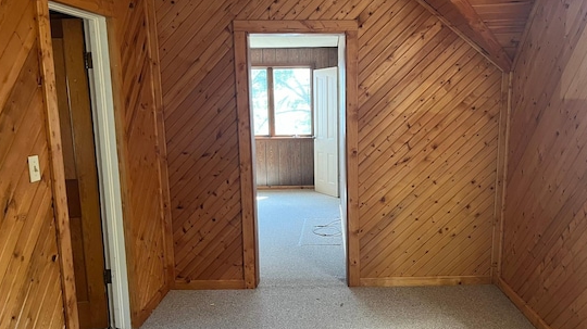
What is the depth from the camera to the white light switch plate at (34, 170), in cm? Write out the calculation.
Opposite edges: (32, 155), (36, 182)
Physical size across the view ≈ 12.4 cm
Size in the image = sqrt((36 - 32)^2 + (182 - 155)^2) = 27 px
Focal length ≈ 470 px
Depth = focal length * physical size / size in the image = 470 * 12.4 / 27 = 215.9 cm
